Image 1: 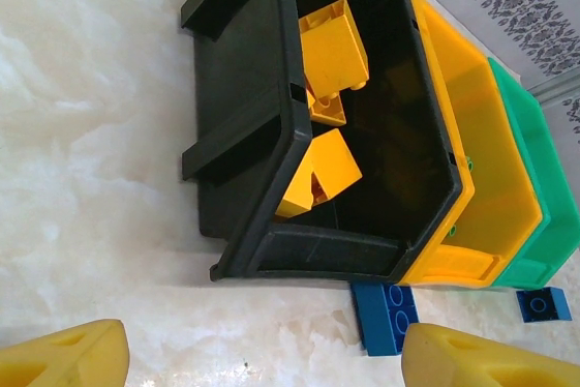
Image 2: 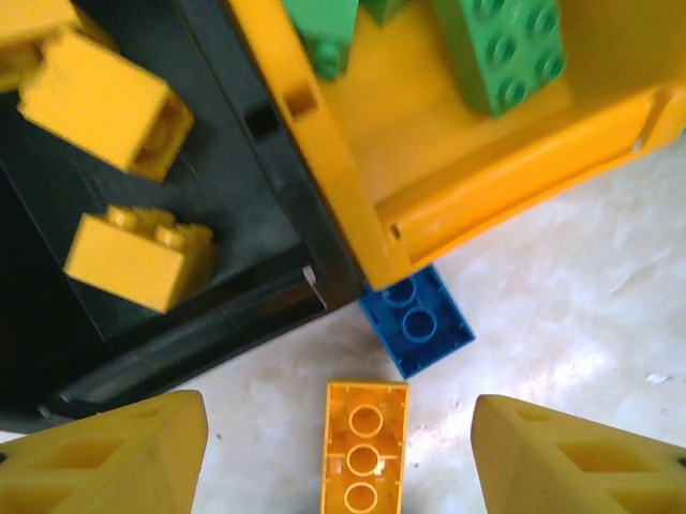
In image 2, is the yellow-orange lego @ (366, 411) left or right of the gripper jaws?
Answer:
Right.
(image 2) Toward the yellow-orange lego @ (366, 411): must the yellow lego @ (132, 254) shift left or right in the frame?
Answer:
Right.
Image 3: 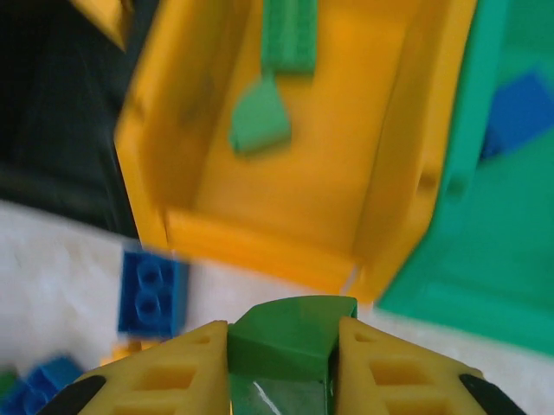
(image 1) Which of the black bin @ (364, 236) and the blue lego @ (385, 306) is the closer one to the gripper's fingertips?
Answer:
The black bin.
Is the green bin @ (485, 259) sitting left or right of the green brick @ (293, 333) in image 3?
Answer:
Right.
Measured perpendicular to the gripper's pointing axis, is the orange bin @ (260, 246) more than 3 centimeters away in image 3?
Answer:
No.
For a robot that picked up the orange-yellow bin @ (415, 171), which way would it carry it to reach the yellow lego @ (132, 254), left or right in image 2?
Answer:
Left.
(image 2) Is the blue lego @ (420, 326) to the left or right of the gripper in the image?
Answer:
Right.
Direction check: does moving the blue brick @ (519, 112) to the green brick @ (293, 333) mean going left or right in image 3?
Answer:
Left.
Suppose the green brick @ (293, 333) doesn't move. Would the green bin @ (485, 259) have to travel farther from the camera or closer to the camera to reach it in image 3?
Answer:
Closer.
